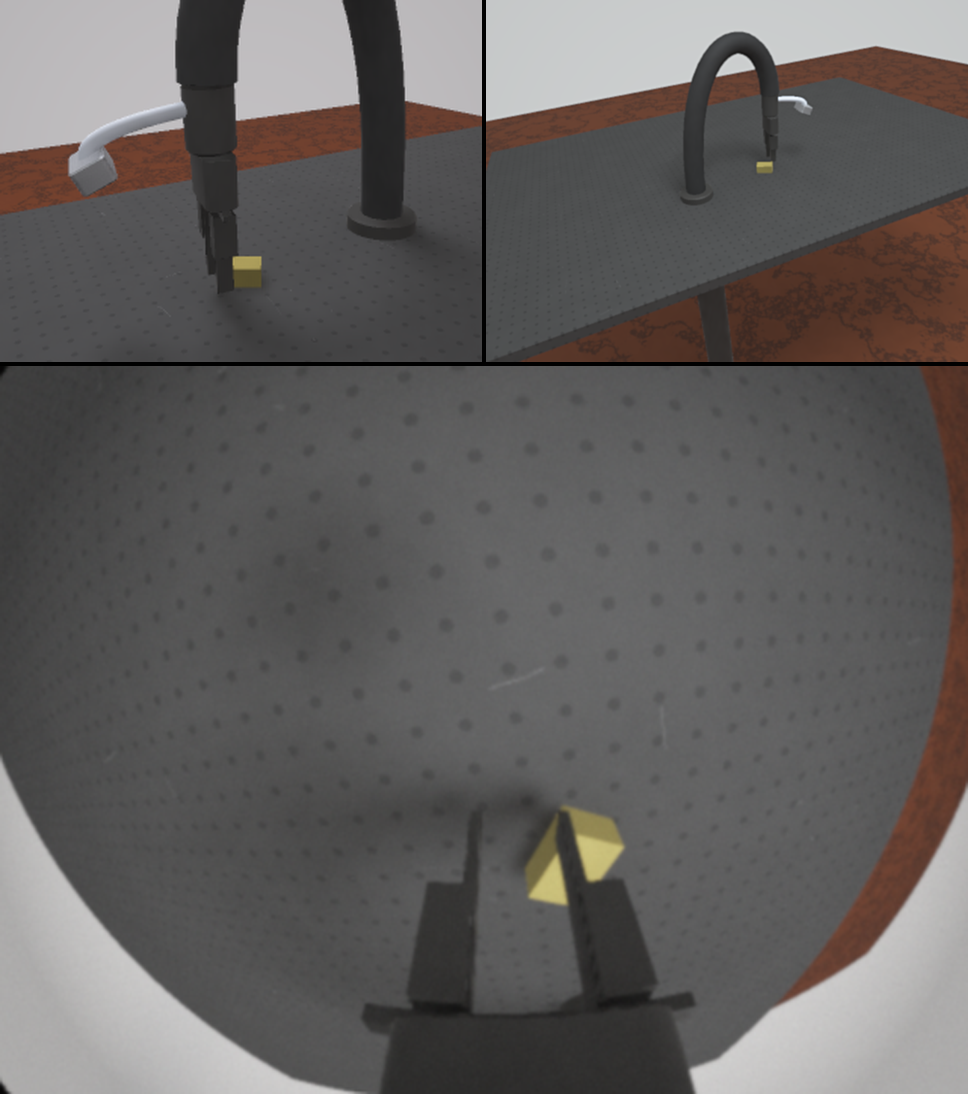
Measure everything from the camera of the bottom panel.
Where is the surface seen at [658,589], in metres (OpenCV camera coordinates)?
(0.070, -0.056, 0.133)

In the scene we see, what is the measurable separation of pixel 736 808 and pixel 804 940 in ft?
0.961

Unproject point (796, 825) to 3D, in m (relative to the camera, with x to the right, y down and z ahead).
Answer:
(0.209, 0.064, 0.185)

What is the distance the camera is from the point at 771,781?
17.1 centimetres

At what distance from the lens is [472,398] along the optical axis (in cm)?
10.3

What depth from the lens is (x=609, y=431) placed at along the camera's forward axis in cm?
10.7

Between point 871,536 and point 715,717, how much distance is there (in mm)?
155

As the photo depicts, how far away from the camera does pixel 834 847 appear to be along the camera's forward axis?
199mm

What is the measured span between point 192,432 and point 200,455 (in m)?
0.017

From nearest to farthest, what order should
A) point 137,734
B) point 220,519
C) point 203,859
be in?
point 220,519 → point 137,734 → point 203,859

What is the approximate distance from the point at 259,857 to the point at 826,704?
35.2 centimetres

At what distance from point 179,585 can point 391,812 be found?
0.157 meters

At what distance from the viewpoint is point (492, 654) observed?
0.146 metres

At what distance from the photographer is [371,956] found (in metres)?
0.237

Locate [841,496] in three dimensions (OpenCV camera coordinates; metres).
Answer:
(0.183, -0.120, 0.102)

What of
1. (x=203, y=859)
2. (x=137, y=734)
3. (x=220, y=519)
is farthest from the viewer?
(x=203, y=859)

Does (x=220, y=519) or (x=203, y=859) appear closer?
(x=220, y=519)

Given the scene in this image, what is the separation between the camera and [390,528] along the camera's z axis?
0.125 metres

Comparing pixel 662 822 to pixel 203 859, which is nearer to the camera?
pixel 662 822

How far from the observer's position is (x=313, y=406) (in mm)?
101

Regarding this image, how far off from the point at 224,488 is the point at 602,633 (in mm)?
176

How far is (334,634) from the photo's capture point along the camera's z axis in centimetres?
14.3
